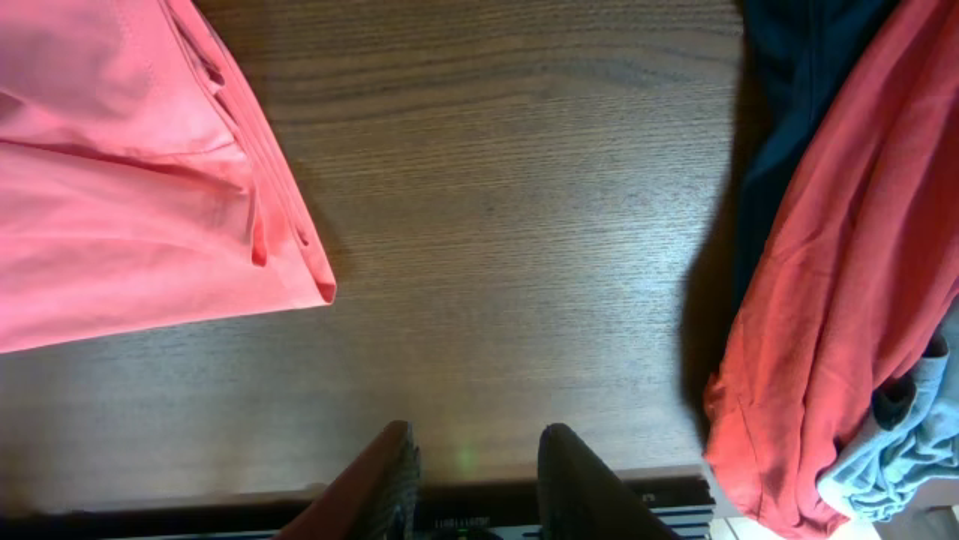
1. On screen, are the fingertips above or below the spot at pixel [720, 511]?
In the shot, the fingertips are above the spot at pixel [720, 511].
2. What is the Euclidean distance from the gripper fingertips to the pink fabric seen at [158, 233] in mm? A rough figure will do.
About 247 mm straight-line.
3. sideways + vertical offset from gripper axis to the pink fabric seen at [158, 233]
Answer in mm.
Go 174 mm to the left and 21 mm down.
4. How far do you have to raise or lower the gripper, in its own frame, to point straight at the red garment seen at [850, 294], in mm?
Go 35 mm down.
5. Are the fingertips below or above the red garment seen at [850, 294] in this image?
The fingertips appear below the red garment seen at [850, 294] in the image.
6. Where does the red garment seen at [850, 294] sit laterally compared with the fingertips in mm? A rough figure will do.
Around 177 mm to the right.
